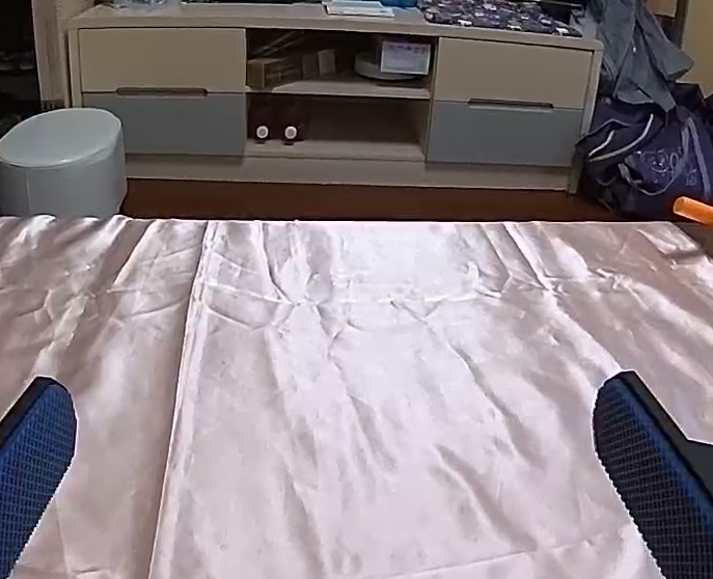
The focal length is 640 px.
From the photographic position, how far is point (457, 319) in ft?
1.948

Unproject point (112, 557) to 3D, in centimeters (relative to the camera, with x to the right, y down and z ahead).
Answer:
(-14.5, 16.8, 34.6)

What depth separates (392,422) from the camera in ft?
1.554

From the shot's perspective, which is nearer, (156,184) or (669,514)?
(669,514)

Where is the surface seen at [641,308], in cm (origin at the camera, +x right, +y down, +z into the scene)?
(29.4, 2.6, 61.7)

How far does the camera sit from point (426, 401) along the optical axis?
49.7 cm

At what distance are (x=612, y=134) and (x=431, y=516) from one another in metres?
1.580

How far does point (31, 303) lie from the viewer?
21.74 inches

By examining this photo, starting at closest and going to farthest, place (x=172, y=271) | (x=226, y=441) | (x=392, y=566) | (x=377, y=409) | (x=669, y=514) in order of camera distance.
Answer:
(x=669, y=514) → (x=392, y=566) → (x=226, y=441) → (x=377, y=409) → (x=172, y=271)

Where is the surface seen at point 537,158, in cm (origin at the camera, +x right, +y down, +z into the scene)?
(52.6, -37.1, 177.9)

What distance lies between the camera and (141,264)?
62.5 cm

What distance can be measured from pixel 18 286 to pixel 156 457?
0.270 metres

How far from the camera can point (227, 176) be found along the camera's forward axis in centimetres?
175.5

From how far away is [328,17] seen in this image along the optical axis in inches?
61.91

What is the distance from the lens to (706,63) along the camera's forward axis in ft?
5.831

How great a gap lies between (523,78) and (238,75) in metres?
0.776

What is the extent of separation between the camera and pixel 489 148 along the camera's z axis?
174.9 cm

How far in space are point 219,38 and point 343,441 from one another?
136.4cm

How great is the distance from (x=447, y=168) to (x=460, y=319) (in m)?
1.255

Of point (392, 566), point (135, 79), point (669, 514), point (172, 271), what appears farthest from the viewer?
point (135, 79)

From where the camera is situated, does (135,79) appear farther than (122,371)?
Yes

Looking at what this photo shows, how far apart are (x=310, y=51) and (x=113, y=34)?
1.814 feet

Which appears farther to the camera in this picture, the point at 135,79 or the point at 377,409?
the point at 135,79
